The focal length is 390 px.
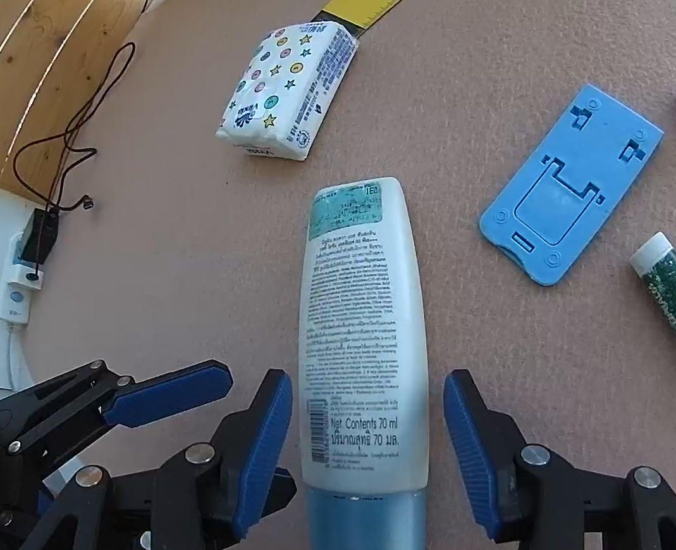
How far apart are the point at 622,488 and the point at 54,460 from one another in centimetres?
19.5

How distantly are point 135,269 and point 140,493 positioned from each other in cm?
22.1

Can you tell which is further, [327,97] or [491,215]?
[327,97]

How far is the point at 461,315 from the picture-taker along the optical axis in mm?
135

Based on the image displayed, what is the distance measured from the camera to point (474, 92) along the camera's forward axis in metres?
0.149

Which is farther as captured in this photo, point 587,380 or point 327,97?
point 327,97

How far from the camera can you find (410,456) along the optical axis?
4.51 inches

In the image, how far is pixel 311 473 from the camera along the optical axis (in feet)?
0.400

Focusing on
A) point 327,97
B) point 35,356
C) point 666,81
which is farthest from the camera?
point 35,356

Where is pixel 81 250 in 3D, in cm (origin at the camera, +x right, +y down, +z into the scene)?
(-25.6, -2.4, 32.9)

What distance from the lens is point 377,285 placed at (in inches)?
5.12

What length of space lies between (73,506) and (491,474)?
88mm

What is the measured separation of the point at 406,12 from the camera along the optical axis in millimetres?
180

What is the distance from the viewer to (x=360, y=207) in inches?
5.63

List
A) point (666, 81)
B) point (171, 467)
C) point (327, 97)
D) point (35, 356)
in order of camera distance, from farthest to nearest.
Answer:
point (35, 356) > point (327, 97) > point (666, 81) > point (171, 467)

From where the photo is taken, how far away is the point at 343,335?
0.128 metres

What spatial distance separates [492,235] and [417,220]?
0.032 m

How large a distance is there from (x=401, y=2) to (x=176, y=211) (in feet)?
0.630

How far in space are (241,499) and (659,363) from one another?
129mm

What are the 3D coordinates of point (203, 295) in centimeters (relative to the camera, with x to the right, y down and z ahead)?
(-7.5, 1.1, 20.9)

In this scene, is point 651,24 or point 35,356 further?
point 35,356

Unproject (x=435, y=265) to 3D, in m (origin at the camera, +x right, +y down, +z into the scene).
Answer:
(0.037, -0.004, 0.144)

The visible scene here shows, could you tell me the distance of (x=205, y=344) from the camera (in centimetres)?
20.1
